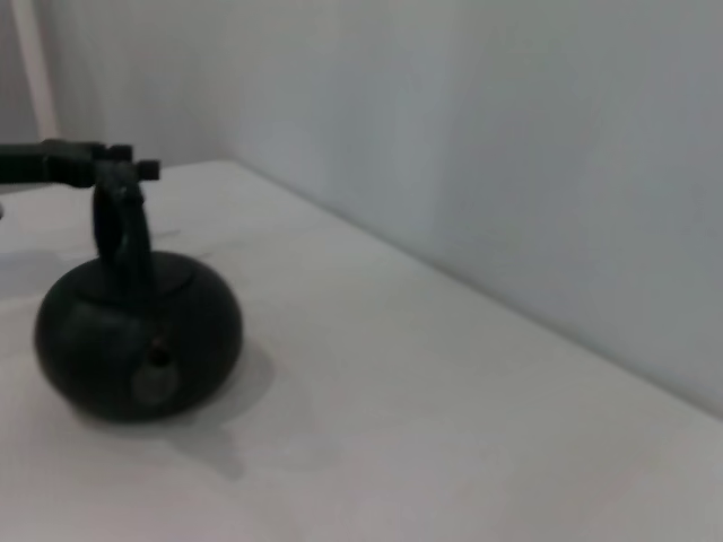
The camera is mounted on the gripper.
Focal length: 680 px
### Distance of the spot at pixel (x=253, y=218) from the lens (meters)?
~0.740 meters

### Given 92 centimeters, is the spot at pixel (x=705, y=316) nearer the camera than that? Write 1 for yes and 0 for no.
1

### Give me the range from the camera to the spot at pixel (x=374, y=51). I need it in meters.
~0.615 meters

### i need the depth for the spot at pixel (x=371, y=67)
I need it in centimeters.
~62.5 centimeters

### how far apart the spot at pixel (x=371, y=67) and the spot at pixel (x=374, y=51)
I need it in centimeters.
~1.5 centimeters

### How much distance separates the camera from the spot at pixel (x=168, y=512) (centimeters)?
~37.7 centimeters

